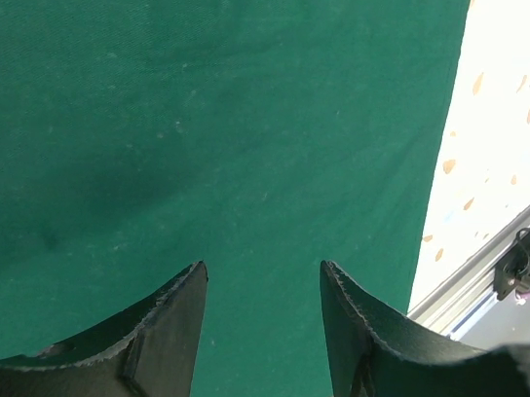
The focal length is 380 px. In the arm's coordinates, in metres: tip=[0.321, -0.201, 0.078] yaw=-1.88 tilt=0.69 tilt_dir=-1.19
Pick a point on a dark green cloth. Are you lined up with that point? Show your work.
Dark green cloth: at (241, 119)
Where the gripper would land if lowered vertically: (201, 206)
Error right in the image ≈ 0.024 m
Error up in the image ≈ 0.043 m
Image right, in the arm's axes = (cos(yaw), sin(yaw)) = (cos(-1.88), sin(-1.88)) = (-0.304, -0.953)
Image up, in the arm's axes = (-sin(yaw), cos(yaw)) = (0.953, -0.304)
Move = error right · image right + error up · image up = 0.024 · (-0.304, -0.953) + 0.043 · (0.953, -0.304) = (0.034, -0.036) m
Goal = tip + move = (0.321, -0.201) + (0.034, -0.036) = (0.355, -0.237) m
Distance to move = √(0.034² + (-0.036)²) = 0.050 m
Lined up (within 0.02 m)? 0.050 ≥ 0.02, so no
